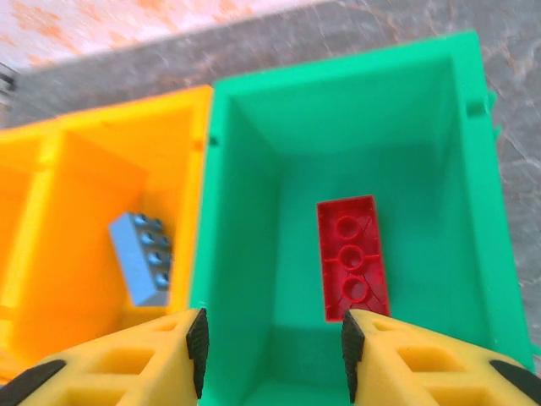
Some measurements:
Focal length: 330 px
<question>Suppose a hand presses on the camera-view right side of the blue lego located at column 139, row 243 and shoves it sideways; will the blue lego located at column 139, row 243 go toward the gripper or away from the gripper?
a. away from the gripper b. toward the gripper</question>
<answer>a. away from the gripper</answer>
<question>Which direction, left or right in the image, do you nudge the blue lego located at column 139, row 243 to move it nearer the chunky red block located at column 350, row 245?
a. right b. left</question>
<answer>a. right</answer>
